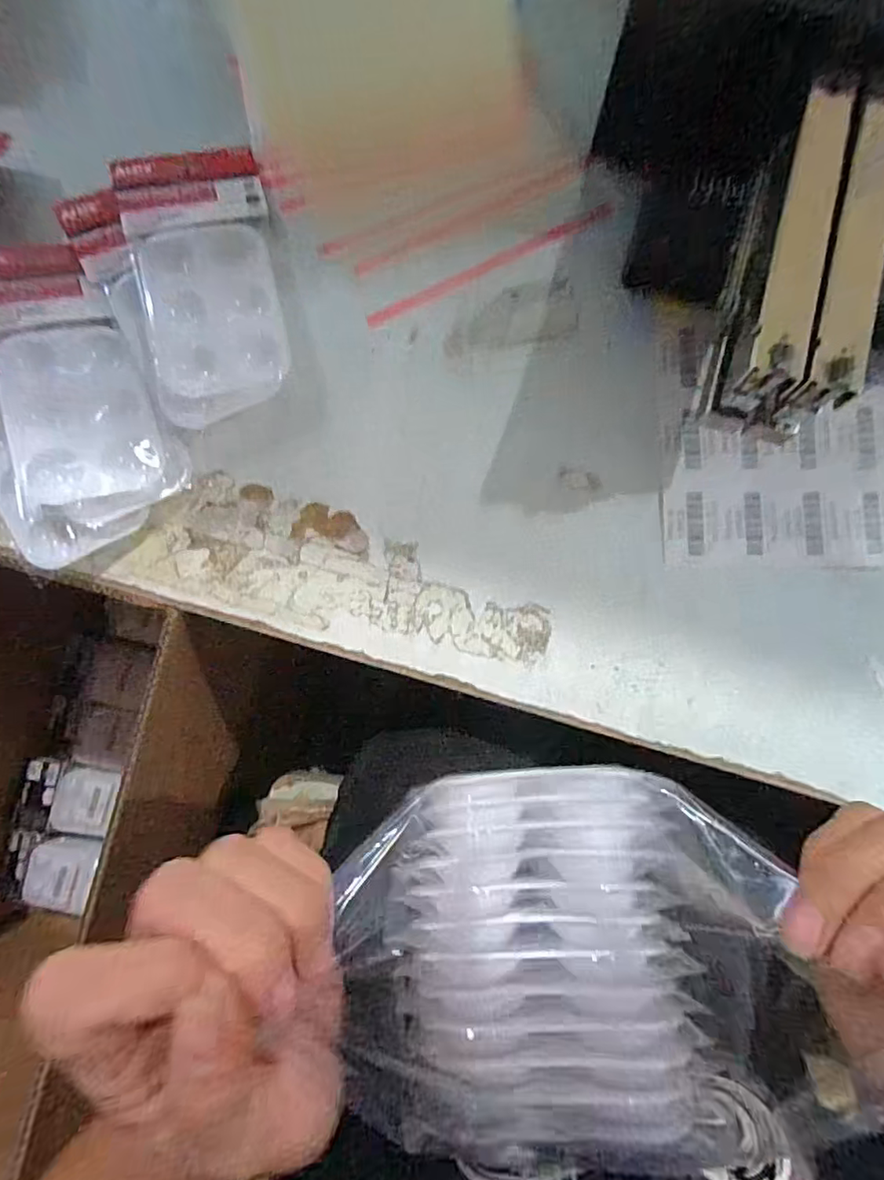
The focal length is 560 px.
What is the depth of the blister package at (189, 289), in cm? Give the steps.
Edges: (168, 154), (210, 427)
True size ≈ 19.4 cm
Apparent size = sqrt((210 - 168)^2 + (427 - 154)^2) = 276 px
Depth = focal length * true size / apparent size = 560 * 19.4 / 276 = 39.4 cm
